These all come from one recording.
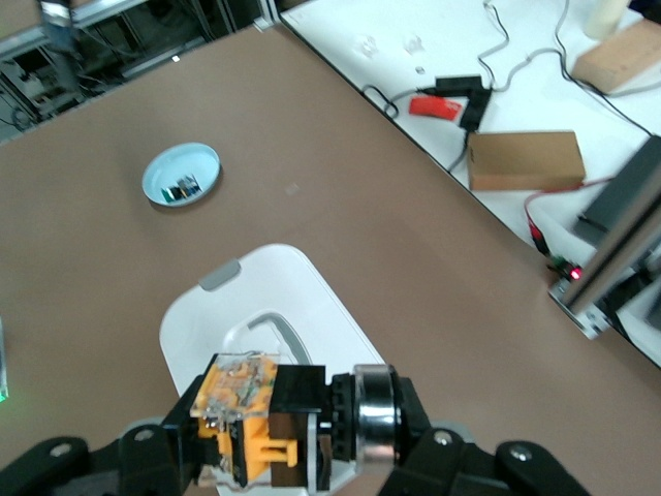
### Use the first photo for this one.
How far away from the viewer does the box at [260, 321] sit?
52.5 cm

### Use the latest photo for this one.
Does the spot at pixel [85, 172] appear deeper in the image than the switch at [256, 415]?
yep

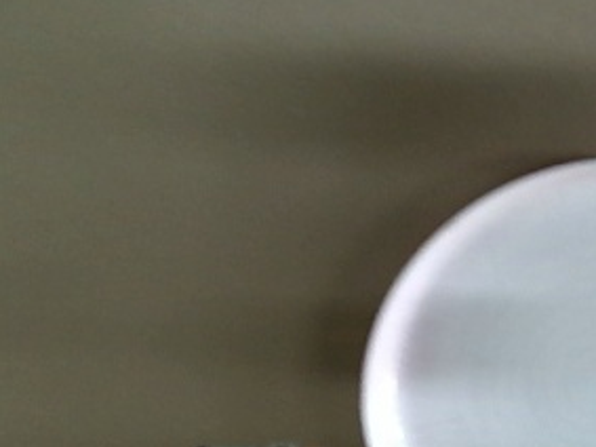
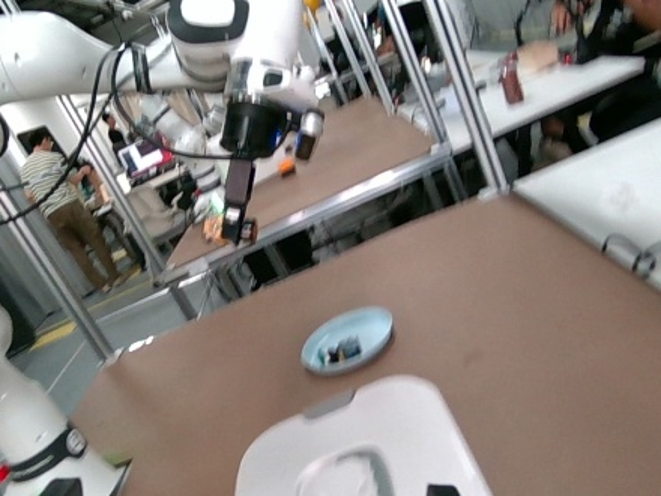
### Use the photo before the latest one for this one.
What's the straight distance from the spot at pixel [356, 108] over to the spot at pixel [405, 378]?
10.3 cm

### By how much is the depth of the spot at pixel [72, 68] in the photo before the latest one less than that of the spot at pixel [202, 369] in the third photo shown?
96.7 cm

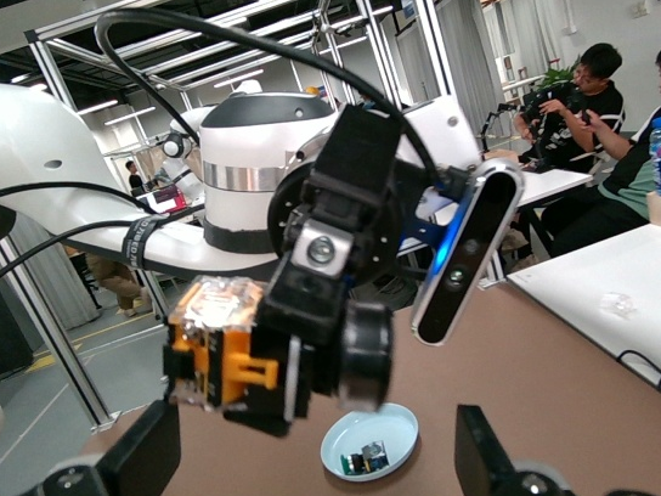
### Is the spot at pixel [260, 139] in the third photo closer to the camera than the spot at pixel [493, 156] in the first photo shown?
yep

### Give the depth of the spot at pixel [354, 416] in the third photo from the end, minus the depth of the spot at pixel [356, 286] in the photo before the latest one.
-101.1 cm

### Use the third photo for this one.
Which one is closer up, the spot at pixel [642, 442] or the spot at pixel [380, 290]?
the spot at pixel [642, 442]

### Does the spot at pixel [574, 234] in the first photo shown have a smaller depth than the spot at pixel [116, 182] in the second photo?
nope

